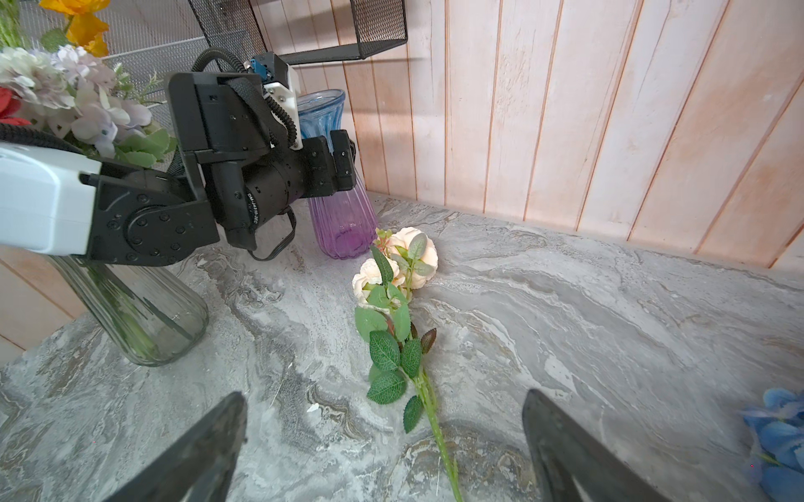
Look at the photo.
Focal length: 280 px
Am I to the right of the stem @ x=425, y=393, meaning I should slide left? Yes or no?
no
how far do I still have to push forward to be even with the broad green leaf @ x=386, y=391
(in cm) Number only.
13.6
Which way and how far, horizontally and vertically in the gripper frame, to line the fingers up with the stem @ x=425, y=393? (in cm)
right 4.5, down 15.8
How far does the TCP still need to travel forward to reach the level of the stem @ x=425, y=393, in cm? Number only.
12.3
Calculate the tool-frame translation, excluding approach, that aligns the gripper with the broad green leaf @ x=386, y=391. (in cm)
right 0.7, down 17.1
